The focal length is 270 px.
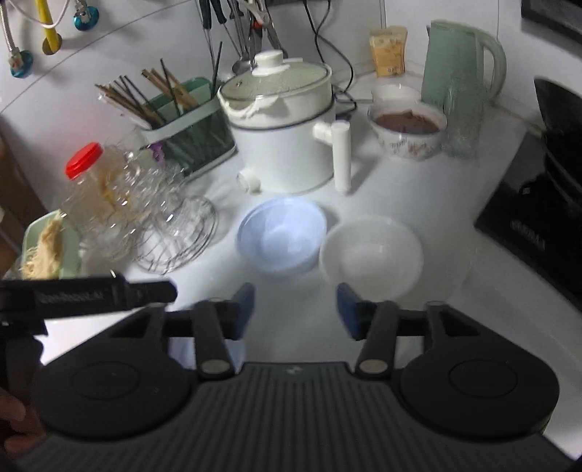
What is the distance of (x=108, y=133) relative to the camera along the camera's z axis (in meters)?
0.44

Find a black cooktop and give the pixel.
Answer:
[535,211]

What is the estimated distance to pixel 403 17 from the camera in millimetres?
637

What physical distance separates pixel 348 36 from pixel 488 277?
75.0 centimetres

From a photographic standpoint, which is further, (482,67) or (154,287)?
(482,67)

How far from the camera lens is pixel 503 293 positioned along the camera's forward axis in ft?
0.88

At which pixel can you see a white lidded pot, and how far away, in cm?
(287, 134), 35.1 cm

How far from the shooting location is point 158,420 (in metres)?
0.04

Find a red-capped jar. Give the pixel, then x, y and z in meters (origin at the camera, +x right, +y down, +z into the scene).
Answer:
[95, 182], at (-0.349, -0.075, 0.373)

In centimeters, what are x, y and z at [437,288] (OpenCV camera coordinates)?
(17.7, 8.0, 29.7)

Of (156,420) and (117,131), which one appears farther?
(117,131)

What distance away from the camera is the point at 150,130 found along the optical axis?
41.6 centimetres

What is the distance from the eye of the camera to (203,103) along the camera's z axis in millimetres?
446

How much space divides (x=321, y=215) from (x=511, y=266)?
28.8cm

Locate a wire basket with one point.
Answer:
(175, 236)

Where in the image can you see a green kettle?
[462, 62]

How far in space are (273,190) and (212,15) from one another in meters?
0.39

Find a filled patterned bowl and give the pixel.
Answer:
[407, 127]

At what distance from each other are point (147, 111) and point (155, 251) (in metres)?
0.25

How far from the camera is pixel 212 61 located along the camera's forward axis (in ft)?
1.62

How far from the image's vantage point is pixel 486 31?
455 mm

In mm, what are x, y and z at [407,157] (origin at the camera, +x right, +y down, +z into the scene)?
(200, -120, 442)
